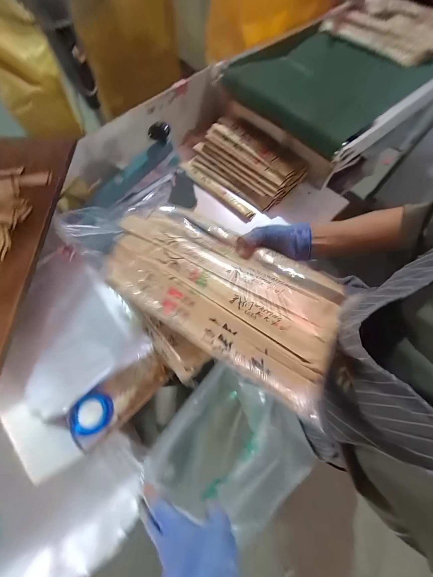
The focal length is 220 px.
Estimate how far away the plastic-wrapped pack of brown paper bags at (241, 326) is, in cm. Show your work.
Endpoints: (61, 215), (321, 389)
Physical size: about 39.0 cm
Size in the image = sqrt((321 - 61)^2 + (389 - 215)^2) = 313 px
Depth = focal length * physical size / size in the image = 220 * 39.0 / 313 = 27.4 cm
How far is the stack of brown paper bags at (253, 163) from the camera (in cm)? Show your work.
Endpoints: (205, 133), (286, 196)
Physical size: about 27.6 cm
Size in the image = sqrt((286 - 205)^2 + (196 - 133)^2) = 103 px
Depth = focal length * physical size / size in the image = 220 * 27.6 / 103 = 59.0 cm
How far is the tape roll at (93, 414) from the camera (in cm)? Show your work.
Endpoints: (91, 390), (91, 436)
Physical size: about 8.4 cm
Size in the image = 436 - 390 = 46 px
Depth = focal length * physical size / size in the image = 220 * 8.4 / 46 = 40.2 cm
